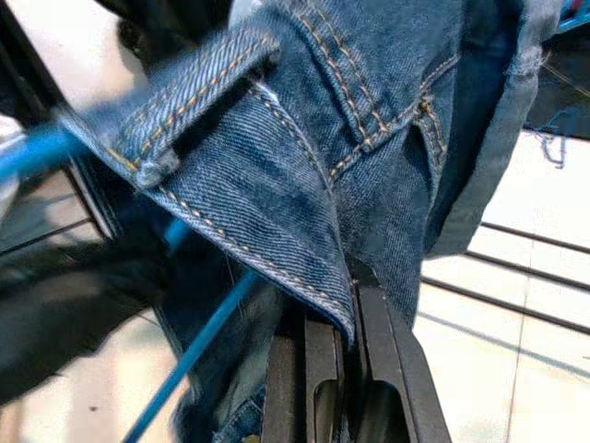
* **lens-to-pixel (x=122, y=106) distance:** 7 cm
* **pixel (x=396, y=49) distance from pixel (x=564, y=406):** 89 cm
* **farther of pixel (x=509, y=308) and the jeans near (x=350, y=120):** pixel (x=509, y=308)
